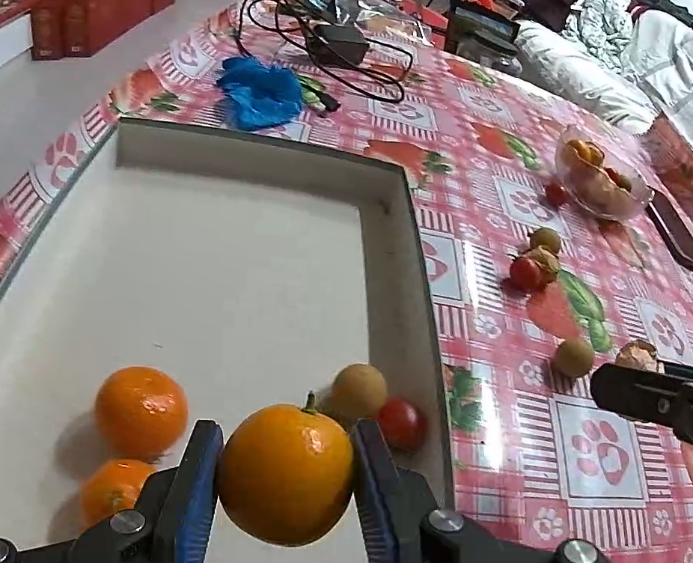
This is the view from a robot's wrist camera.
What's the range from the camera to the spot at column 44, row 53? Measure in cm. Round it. 163 cm
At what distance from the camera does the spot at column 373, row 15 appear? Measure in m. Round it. 0.92 m
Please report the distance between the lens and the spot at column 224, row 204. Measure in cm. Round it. 29 cm
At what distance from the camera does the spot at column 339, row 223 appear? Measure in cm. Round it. 31 cm
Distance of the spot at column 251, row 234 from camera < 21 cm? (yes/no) No
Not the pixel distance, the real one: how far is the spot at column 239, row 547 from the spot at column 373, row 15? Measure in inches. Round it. 42 in
